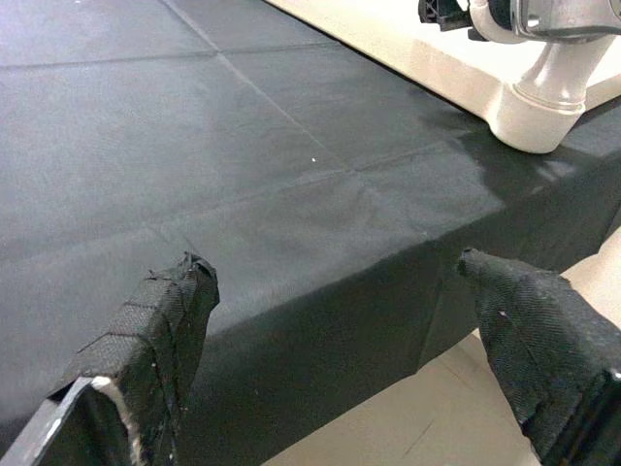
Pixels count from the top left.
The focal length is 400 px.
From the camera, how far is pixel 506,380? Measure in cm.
~8.1 cm.

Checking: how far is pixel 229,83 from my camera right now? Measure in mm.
~335 mm.

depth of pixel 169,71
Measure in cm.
~33.3 cm.

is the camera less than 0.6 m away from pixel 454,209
Yes.

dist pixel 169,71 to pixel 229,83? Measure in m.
~0.052 m.

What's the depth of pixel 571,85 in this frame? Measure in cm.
~30.7 cm.

